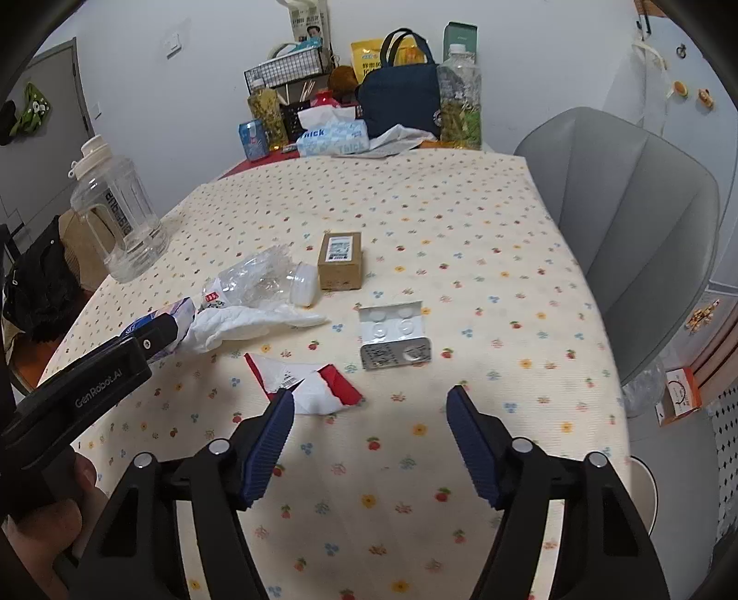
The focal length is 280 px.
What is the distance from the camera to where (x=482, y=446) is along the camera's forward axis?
74mm

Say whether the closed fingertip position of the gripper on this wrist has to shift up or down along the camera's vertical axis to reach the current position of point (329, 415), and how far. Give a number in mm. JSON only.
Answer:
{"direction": "down", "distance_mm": 20}

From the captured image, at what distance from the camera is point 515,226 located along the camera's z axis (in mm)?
264

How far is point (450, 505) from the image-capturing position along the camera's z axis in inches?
4.45

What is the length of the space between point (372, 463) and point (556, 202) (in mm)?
594

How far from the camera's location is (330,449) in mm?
141

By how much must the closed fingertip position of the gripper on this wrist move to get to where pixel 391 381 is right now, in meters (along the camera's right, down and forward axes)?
(0.013, 0.002, 0.037)

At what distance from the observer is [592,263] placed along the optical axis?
1.420ft

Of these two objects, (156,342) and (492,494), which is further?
(156,342)

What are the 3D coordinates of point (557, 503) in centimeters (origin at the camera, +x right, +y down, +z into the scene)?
(9.9, 9.8, 9.9)

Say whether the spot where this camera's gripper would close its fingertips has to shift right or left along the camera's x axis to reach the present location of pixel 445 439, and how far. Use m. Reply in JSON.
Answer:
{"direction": "right", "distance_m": 0.040}

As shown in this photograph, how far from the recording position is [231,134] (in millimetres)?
832

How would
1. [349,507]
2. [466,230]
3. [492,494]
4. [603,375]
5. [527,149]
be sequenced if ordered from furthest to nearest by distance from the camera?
[527,149] → [466,230] → [603,375] → [349,507] → [492,494]

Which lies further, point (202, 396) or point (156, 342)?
point (202, 396)

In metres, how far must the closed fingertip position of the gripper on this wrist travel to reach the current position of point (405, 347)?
0.04

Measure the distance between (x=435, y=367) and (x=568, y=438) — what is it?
0.313 feet

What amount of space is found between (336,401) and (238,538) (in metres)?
0.11

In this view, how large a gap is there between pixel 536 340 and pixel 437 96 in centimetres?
55.0

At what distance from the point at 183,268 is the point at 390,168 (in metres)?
0.34

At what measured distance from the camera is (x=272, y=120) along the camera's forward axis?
2.008 ft

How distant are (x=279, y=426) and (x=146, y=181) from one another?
1612 mm

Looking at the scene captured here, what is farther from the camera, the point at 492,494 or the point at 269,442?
the point at 269,442

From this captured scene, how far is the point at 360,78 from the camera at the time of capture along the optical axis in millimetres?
567

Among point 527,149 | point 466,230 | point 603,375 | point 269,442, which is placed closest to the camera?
point 269,442

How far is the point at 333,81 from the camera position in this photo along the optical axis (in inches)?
25.14

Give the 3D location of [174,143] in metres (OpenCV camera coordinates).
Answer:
(-0.856, -0.759, 0.850)

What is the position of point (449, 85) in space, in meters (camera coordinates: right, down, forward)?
(0.148, -0.424, 0.377)
